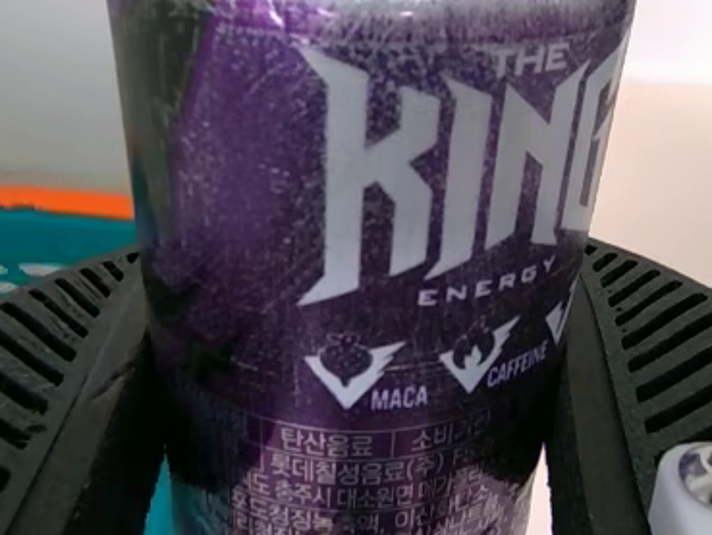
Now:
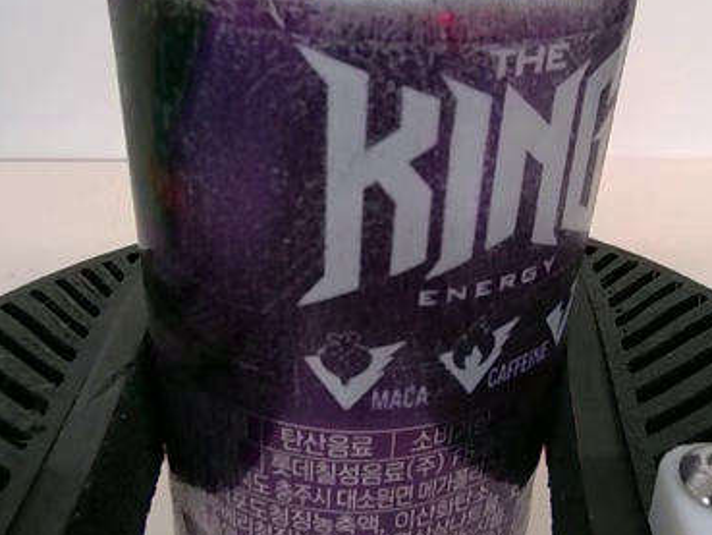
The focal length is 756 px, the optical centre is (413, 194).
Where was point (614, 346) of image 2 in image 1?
on the gripper
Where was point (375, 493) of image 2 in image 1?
moved
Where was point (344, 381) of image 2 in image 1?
moved
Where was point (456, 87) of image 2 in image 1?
moved
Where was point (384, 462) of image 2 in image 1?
moved
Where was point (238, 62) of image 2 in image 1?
on the gripper
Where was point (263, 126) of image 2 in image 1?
on the gripper
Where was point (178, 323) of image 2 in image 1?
on the gripper
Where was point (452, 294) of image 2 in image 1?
moved
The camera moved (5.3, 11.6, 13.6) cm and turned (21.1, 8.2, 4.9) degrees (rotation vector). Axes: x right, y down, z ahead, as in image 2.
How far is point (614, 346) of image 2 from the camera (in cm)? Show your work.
Match in image 1: it moves with the camera, so can't triangulate
Estimated depth: about 9.6 cm
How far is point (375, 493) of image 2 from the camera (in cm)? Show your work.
Match in image 1: it moved, so can't triangulate
Estimated depth: about 8.7 cm
